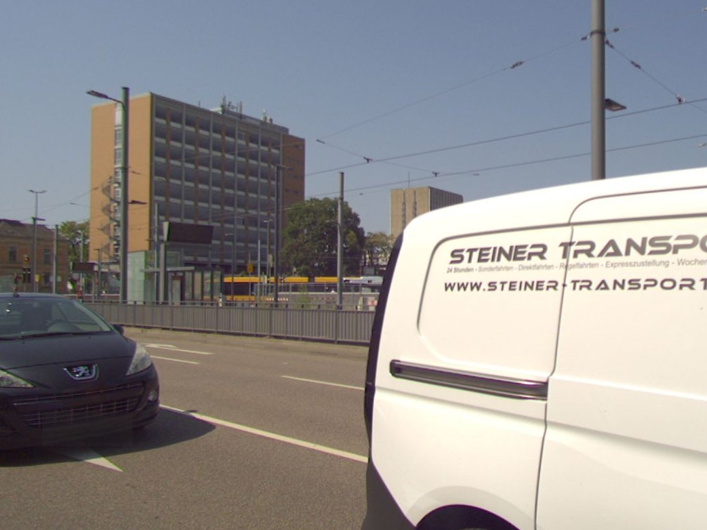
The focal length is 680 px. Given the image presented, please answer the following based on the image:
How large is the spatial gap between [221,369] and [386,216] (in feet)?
36.6

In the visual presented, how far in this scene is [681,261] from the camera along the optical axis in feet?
5.29

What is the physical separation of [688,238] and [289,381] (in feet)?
33.1

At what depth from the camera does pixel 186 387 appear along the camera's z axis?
10.5 m

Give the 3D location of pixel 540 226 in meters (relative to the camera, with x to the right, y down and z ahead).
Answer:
(0.61, -0.12, 2.16)

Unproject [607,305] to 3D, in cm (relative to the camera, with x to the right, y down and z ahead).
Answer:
(74, 12, 190)

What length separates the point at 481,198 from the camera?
2.41m

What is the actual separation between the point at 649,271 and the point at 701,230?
0.17 metres

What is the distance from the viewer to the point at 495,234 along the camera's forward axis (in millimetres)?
2298

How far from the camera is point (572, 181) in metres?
2.12

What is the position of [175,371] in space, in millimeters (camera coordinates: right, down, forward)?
(-3200, 1901, 12952)

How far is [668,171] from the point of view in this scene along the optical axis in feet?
6.06

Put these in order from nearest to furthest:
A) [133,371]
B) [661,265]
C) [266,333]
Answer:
[661,265]
[133,371]
[266,333]

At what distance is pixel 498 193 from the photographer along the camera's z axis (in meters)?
2.36

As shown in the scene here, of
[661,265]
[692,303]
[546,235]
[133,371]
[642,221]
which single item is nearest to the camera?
[692,303]

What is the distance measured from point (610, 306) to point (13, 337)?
754cm

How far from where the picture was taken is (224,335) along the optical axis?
21.3 metres

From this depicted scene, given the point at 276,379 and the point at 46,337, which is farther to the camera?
the point at 276,379

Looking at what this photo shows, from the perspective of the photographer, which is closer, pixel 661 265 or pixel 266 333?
pixel 661 265

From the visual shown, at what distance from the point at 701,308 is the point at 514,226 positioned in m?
0.79

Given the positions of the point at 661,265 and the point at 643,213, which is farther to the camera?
the point at 643,213

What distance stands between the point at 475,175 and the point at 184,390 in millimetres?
8507

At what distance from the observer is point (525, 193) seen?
2.25 m
